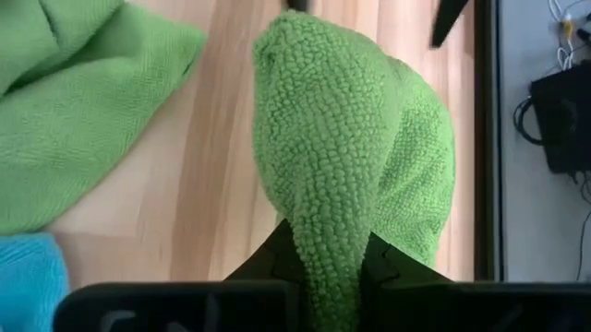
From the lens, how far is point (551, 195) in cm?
177.0

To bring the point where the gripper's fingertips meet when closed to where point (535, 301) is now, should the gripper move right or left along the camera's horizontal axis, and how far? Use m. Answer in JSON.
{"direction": "right", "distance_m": 0.018}

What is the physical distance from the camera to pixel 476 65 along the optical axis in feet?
1.067

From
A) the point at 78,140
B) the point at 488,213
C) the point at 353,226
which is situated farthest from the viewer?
the point at 488,213

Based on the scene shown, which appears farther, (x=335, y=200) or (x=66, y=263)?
(x=66, y=263)

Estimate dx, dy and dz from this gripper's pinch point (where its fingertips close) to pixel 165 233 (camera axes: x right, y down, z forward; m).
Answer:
(-0.087, 0.021, 0.069)

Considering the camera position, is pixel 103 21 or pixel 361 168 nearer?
pixel 361 168

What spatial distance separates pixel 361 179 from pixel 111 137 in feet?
0.489

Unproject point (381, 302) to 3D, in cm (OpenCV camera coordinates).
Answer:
(1.8, 2.8, 6.2)

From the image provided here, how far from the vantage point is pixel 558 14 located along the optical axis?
208.7 cm

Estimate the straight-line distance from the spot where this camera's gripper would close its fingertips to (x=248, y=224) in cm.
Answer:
10.2

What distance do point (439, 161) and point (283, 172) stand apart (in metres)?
0.080

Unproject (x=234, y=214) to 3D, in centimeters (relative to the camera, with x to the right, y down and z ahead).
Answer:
(-3.9, 3.1, 19.8)

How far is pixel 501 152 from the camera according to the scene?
300mm

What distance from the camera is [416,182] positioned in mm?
126

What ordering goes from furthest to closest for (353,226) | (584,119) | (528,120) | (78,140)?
(528,120) > (584,119) > (78,140) > (353,226)

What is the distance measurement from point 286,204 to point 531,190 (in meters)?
2.108

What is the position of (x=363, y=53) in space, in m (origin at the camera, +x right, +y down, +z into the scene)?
(0.019, -0.031, 0.080)

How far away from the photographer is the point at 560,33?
81.12 inches

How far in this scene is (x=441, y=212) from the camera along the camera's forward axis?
0.136 meters

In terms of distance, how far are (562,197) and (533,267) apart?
0.522 meters

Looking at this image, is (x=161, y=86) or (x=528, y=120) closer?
(x=161, y=86)

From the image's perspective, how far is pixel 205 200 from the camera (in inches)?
7.53

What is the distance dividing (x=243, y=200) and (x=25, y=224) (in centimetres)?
11.2

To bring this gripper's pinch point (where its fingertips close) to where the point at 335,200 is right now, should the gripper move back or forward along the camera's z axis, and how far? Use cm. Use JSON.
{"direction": "back", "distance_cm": 3.8}

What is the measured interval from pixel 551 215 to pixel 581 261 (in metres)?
0.392

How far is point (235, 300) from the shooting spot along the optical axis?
0.035 metres
